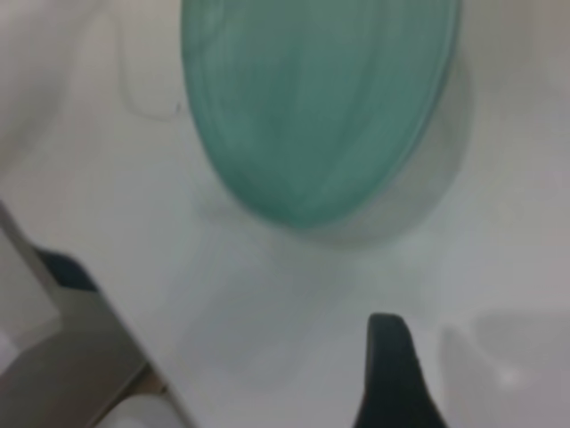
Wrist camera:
[request] How far is the point at 442,167 from the point at 557,171? I need it in metres.
[reply] 0.063 m
[request] How far is the point at 49,172 from the point at 228,264? I need it in metres.
[reply] 0.181 m
[request] How far is the point at 93,41 from the point at 71,119? I need it in metres.
[reply] 0.070 m
[request] how far away is the point at 541,264 from the camera in this shot
I need it in metres.
[reply] 0.306 m
[request] Tell me if the point at 93,41 is beyond 1.1 m from the camera. Return a boolean.
[reply] false
[request] Would you say the point at 557,171 is behind the point at 228,264, depth-wise, from the camera's view? Return a boolean.
[reply] false
[request] Guess how far the point at 49,172 is from the lens. I need it in metres.
[reply] 0.442 m
